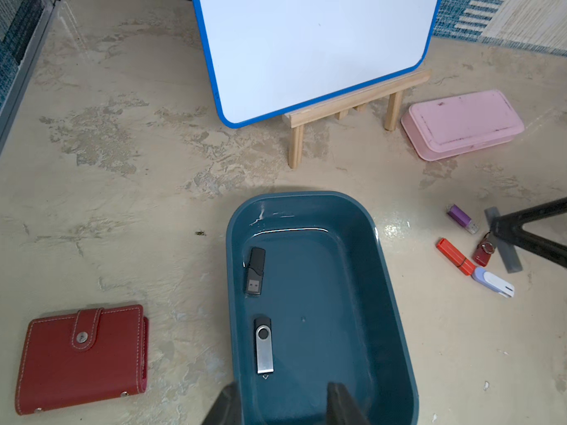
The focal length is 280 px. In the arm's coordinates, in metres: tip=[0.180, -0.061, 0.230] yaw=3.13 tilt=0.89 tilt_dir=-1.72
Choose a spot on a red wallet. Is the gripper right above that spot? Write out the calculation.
Red wallet: pixel (85, 350)
Going straight down, the gripper lands at: (252, 379)
Error right in the image ≈ -0.158 m
Error up in the image ≈ 0.024 m
Image right, in the arm's axes = (cos(yaw), sin(yaw)) = (cos(3.13), sin(3.13)) = (-1.000, 0.012)
Image up, in the arm's axes = (-sin(yaw), cos(yaw)) = (-0.012, -1.000)
Move = error right × image right + error up × image up = -0.158 × (-1.000, 0.012) + 0.024 × (-0.012, -1.000) = (0.158, -0.026) m
Goal = tip + move = (0.180, -0.061) + (0.158, -0.026) = (0.338, -0.087) m
Length of the move = √(0.158² + (-0.026)²) = 0.160 m
Lined up (within 0.02 m)? 0.160 ≥ 0.02, so no
